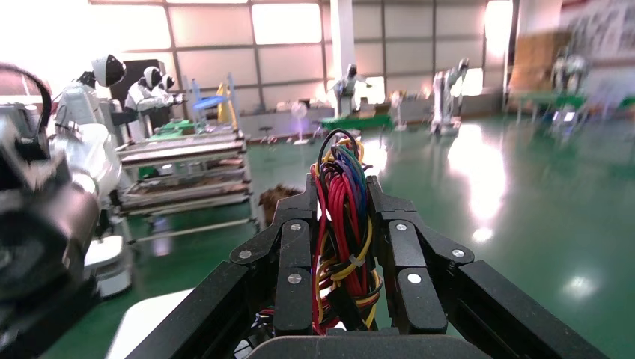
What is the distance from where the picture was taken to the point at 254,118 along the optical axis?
23.878 ft

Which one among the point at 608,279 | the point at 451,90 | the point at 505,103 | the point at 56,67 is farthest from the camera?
the point at 505,103

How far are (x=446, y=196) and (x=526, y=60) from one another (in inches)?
245.37

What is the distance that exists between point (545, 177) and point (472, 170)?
0.848 metres

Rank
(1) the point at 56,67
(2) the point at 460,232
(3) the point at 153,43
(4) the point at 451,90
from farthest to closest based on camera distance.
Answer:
(4) the point at 451,90, (3) the point at 153,43, (1) the point at 56,67, (2) the point at 460,232

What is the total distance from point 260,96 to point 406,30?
3647 millimetres

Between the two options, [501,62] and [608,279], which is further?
[501,62]

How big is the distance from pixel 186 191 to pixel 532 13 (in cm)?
856.3

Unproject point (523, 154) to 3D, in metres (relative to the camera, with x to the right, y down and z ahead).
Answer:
(3.137, -0.439, 5.003)

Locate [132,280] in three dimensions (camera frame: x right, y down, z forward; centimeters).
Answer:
(-139.1, 72.8, 240.4)

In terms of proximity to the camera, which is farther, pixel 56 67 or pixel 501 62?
pixel 501 62

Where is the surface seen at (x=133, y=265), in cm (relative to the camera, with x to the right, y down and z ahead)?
(-151.3, 66.8, 262.7)

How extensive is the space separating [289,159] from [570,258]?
14.447ft

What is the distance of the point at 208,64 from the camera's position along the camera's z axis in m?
6.634

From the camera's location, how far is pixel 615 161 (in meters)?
4.448

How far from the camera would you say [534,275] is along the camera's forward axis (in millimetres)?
2190

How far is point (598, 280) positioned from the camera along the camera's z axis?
2094 mm

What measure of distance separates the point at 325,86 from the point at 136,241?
561.0 cm

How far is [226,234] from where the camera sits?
3.076 m

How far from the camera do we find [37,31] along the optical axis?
4986 mm

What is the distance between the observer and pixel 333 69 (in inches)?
286.46

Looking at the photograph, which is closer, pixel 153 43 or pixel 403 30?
pixel 153 43

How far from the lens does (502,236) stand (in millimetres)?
2701
